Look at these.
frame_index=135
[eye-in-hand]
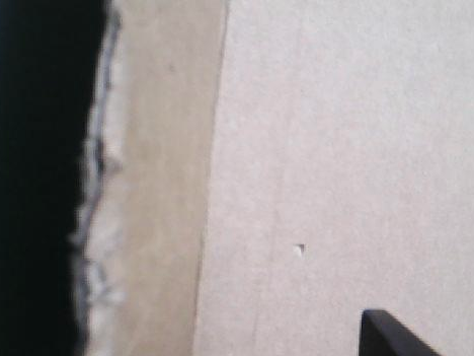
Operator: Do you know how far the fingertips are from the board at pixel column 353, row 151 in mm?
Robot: 113
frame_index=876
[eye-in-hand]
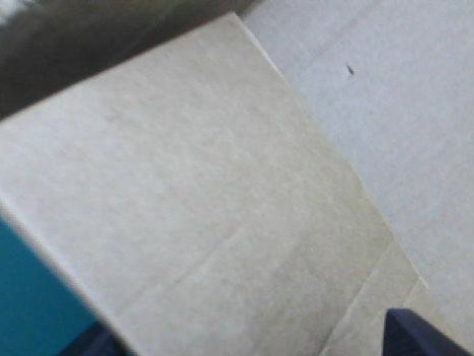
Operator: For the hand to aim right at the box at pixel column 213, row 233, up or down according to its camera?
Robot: up
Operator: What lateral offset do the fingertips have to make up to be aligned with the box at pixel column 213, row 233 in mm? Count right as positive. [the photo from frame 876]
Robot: -10
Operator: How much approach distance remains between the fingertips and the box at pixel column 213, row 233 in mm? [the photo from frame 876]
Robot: 17
